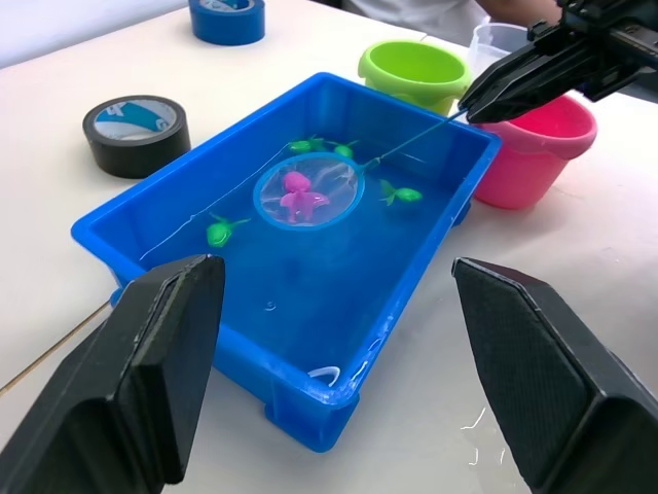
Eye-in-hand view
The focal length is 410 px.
- closest between the spot at pixel <140, 253> and the spot at pixel <377, 204>: the spot at pixel <140, 253>
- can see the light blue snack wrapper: 0
- more remote of the pink bucket and the spot at pixel <451, 424>: the pink bucket
- closer one (the spot at pixel <185, 106>, the spot at pixel <516, 227>): the spot at pixel <516, 227>
